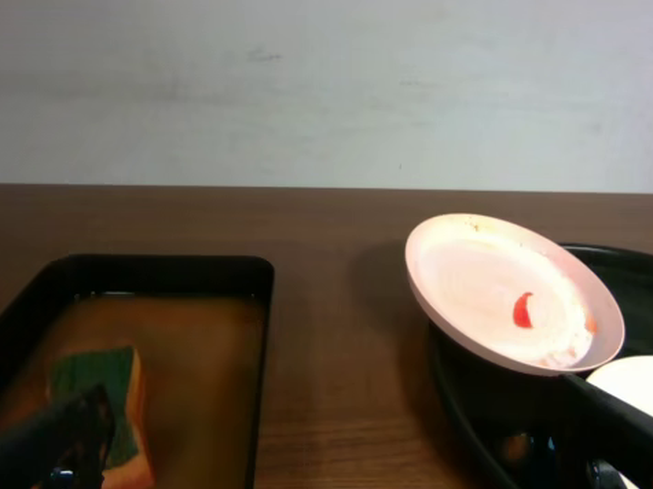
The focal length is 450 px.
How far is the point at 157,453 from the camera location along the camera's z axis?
26.5 cm

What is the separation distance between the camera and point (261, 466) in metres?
0.263

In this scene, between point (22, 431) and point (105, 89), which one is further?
point (105, 89)

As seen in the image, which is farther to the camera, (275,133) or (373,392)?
(275,133)

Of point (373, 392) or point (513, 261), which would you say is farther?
point (513, 261)

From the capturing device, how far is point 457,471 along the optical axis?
0.869 feet

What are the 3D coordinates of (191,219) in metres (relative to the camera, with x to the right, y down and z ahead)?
(-0.160, -0.030, 0.534)

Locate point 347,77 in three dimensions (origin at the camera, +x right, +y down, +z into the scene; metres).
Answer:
(0.026, -0.210, 0.562)

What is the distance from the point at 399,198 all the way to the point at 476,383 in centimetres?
33.5

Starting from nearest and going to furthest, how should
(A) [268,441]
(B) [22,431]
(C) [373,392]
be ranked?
(B) [22,431] → (A) [268,441] → (C) [373,392]

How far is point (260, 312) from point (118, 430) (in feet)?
0.506

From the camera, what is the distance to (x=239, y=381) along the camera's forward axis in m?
0.316

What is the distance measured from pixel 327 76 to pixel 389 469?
1.497 ft

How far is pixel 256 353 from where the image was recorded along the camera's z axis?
341mm

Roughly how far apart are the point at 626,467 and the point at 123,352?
0.961 ft

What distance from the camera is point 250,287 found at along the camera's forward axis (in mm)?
392

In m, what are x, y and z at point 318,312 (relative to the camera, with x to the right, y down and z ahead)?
(-0.007, 0.060, 0.392)

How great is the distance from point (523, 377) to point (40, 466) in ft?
1.070

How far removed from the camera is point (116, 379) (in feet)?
0.911

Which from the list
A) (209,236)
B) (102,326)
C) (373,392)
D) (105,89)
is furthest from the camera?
(105,89)

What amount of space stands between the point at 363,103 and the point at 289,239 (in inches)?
8.40

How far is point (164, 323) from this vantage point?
1.197 feet

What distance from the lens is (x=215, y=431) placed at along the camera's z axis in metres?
0.280
